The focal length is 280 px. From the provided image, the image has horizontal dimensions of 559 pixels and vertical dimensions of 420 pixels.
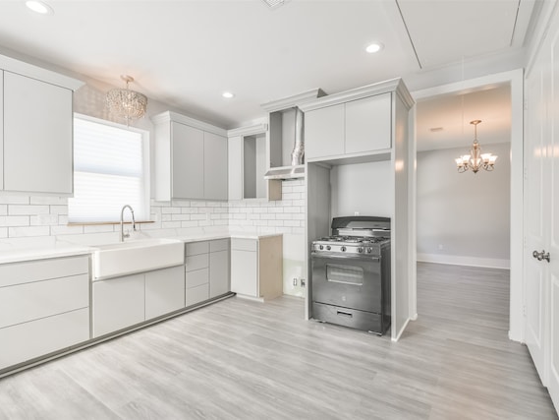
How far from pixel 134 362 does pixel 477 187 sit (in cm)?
687

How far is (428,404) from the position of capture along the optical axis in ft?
5.63

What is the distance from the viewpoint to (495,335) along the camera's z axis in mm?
2599

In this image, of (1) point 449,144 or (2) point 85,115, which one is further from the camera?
(1) point 449,144

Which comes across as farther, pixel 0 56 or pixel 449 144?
pixel 449 144

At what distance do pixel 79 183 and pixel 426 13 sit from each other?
3621 mm

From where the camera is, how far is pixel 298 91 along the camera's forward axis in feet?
11.4

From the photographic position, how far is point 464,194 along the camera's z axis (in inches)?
242

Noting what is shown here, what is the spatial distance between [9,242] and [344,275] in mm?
3096

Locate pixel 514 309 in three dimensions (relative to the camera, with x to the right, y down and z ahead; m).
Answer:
(2.16, 0.91, 2.49)

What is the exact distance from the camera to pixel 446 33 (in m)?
2.24

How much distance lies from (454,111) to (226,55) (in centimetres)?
334

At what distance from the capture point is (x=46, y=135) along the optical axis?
2.58 meters

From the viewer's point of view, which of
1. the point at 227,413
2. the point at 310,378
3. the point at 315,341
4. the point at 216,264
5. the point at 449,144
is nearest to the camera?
the point at 227,413

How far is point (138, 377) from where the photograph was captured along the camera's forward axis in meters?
2.12

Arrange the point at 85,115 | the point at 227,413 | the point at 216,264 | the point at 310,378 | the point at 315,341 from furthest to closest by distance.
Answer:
the point at 216,264, the point at 85,115, the point at 315,341, the point at 310,378, the point at 227,413

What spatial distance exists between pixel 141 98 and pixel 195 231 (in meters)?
1.90

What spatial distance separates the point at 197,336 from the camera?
2.78 meters

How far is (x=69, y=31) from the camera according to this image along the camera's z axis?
2.37 m

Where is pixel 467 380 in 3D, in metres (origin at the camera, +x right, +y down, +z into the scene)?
(1.34, 1.21, 1.95)

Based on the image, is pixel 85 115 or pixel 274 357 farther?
pixel 85 115

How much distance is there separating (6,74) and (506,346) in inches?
187

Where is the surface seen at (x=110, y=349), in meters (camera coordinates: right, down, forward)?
(-1.49, 1.23, 2.56)
